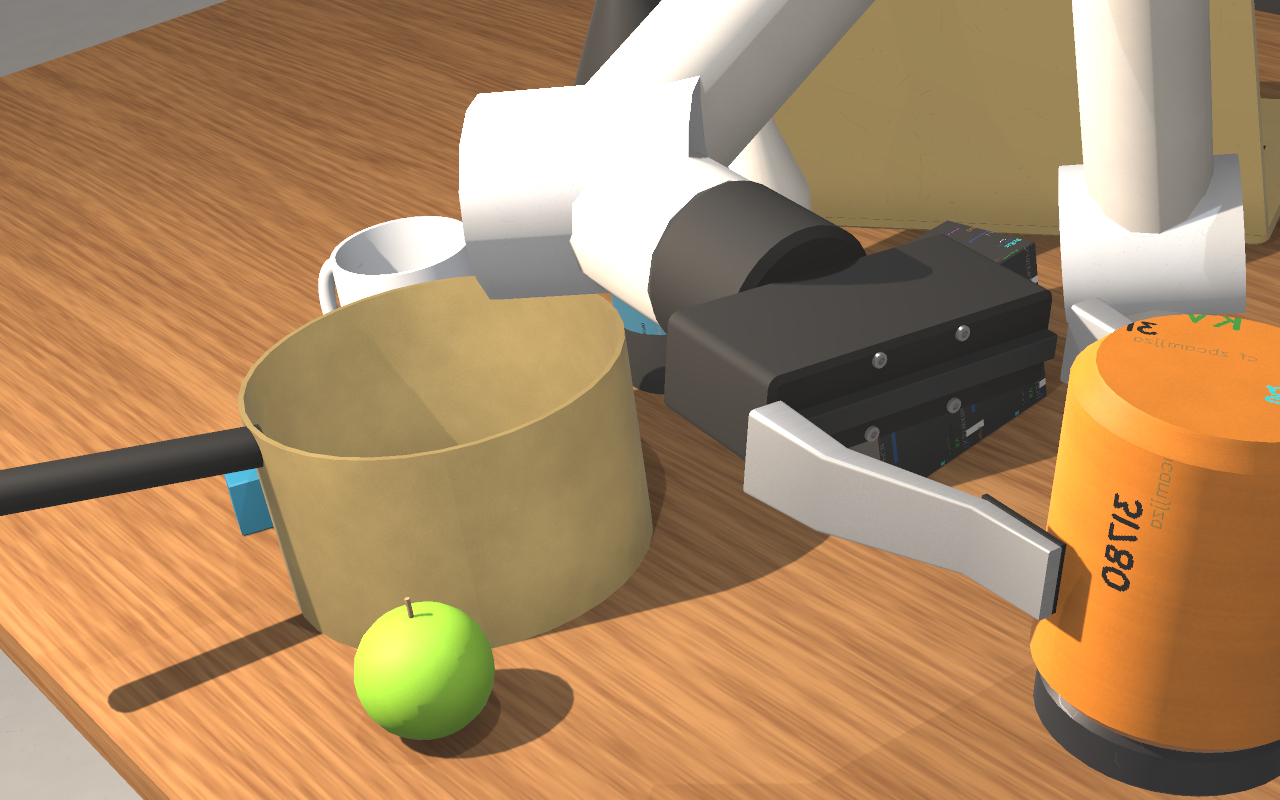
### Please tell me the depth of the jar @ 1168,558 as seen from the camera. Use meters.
0.552 m

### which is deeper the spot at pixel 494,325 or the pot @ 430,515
The spot at pixel 494,325

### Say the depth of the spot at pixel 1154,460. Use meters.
0.543 m

